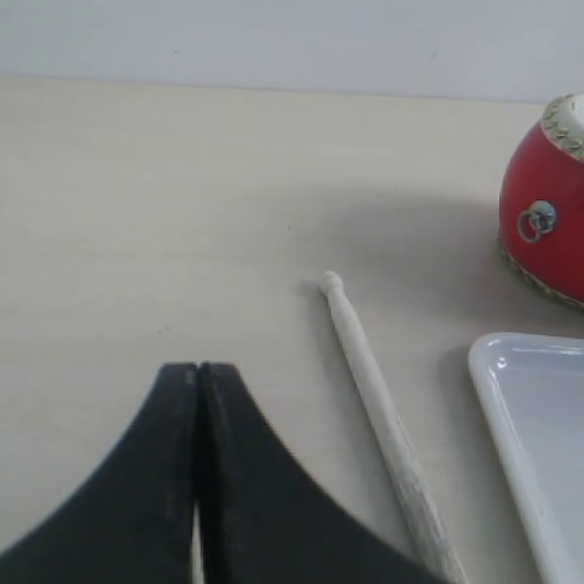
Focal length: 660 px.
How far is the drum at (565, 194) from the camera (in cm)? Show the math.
True size ≈ 12.9 cm
Edge pixels: (565, 97), (565, 299)
Apparent size = 299 - 97 = 202 px
Depth = focal length * true size / apparent size = 660 * 12.9 / 202 = 42.1 cm
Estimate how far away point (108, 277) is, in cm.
42.5
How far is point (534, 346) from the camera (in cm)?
37.8
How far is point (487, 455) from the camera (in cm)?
32.6
